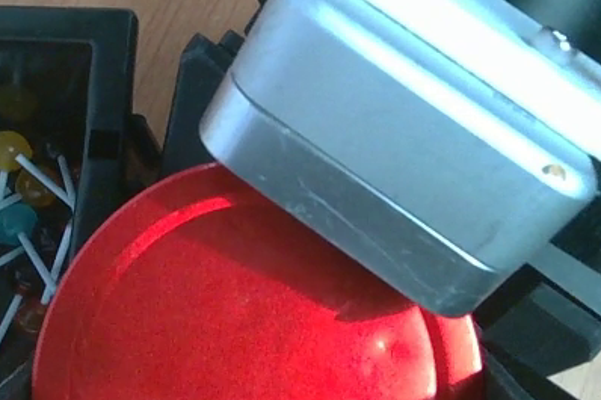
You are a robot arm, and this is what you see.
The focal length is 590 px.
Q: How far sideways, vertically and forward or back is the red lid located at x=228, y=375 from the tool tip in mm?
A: left by 4 mm, up by 12 mm, back by 12 mm
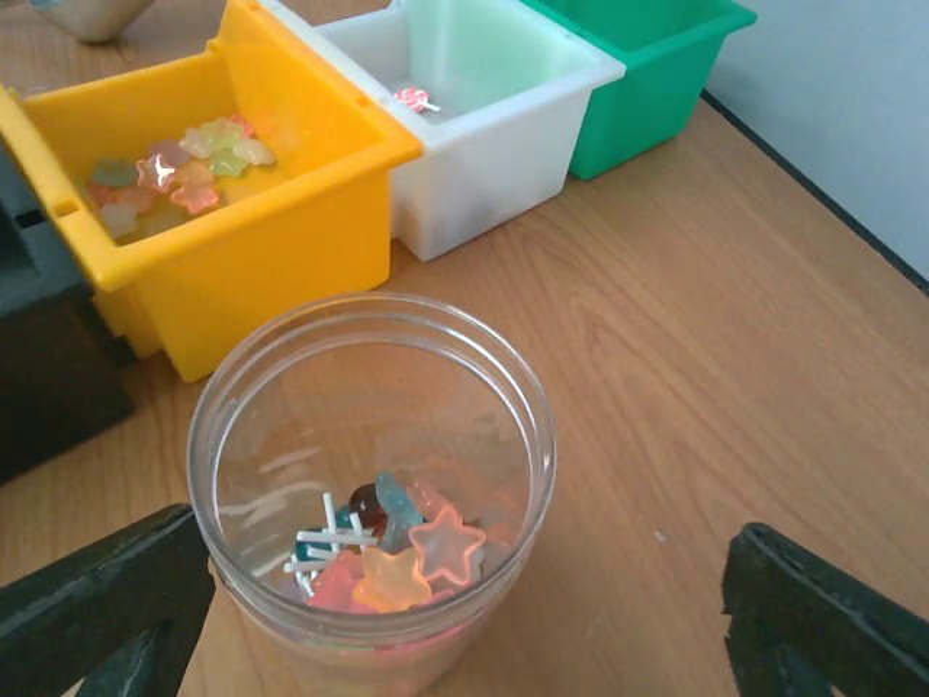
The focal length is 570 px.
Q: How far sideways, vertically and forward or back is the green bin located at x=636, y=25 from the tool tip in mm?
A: right by 105 mm, up by 102 mm, forward by 354 mm
